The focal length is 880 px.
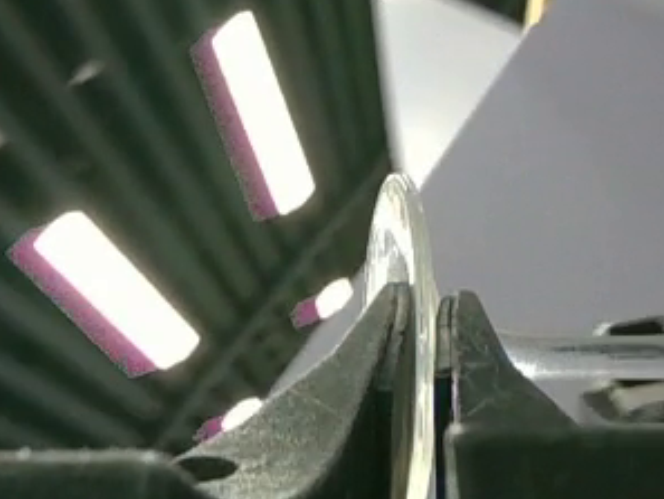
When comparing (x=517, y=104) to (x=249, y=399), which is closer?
(x=517, y=104)

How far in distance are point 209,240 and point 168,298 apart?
8.86 inches

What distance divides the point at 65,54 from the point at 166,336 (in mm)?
1255

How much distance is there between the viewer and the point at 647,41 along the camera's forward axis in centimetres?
103.8

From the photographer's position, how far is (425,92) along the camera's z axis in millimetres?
1507

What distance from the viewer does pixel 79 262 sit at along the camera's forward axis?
247.8 centimetres

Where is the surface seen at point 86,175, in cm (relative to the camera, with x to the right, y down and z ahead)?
(-61.0, -19.0, 232.3)

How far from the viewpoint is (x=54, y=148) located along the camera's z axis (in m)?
2.184

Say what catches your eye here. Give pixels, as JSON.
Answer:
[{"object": "foot disc", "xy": [396, 253]}]

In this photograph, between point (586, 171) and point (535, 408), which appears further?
point (586, 171)

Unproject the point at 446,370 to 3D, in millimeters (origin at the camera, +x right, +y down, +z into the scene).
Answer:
(14, 14, 104)

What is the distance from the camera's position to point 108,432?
3.116m

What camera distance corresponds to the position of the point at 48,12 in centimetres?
194.2

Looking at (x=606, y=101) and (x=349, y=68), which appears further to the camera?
(x=349, y=68)

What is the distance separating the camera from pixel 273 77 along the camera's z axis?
276.0 cm

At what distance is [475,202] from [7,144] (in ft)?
4.498

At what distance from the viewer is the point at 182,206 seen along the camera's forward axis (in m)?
2.746

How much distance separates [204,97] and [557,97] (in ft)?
5.410
